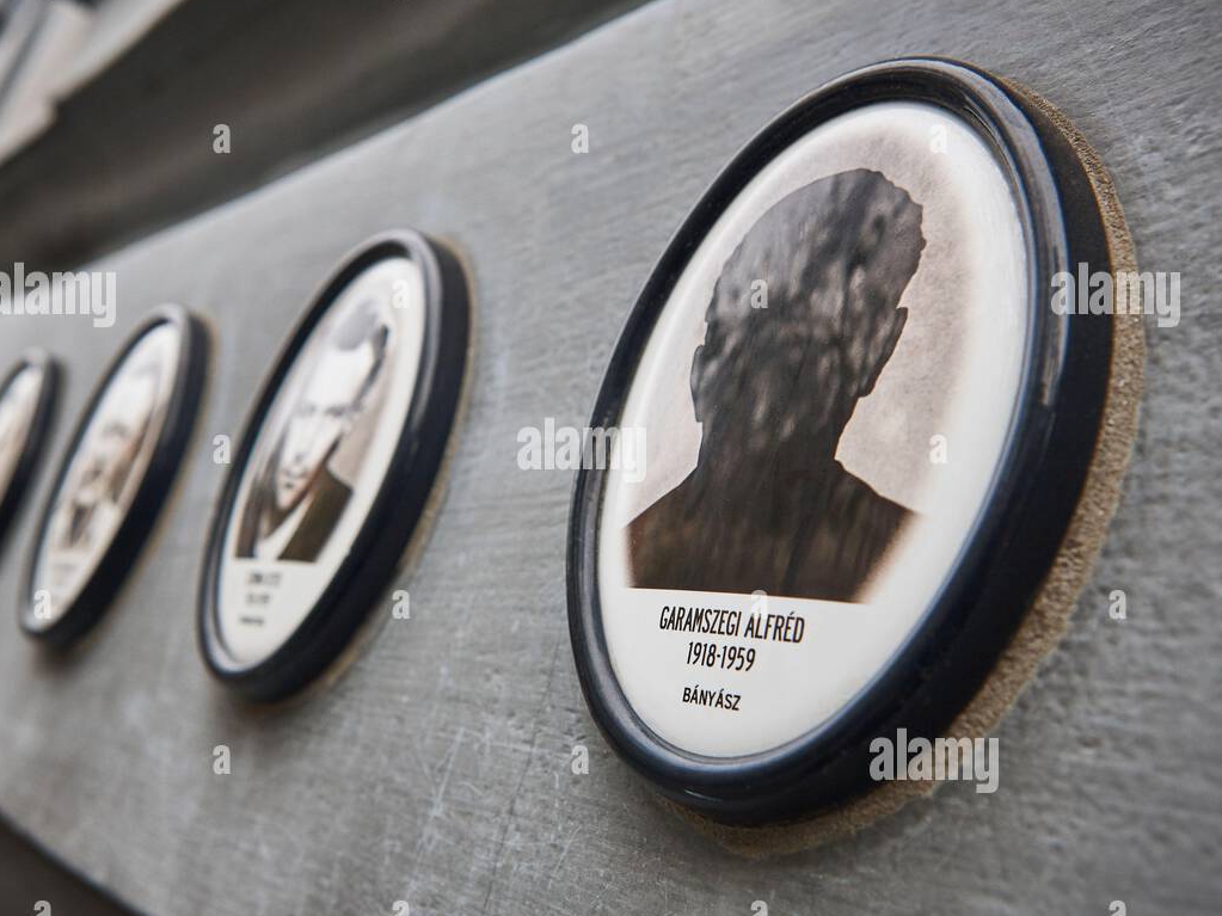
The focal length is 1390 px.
Check the length of the black and white portrait photo located at (x=816, y=419). (in m) No need to be exact.
Answer:
0.11 m
Straight-line distance, the black and white portrait photo located at (x=816, y=419) to the black oval frame located at (x=1001, y=518)? (in m) No need to be exact.
Answer:
0.05 m
Length of the black oval frame located at (x=1001, y=518) (longest side)? (in m) No need to be exact.
Answer:
0.11 m
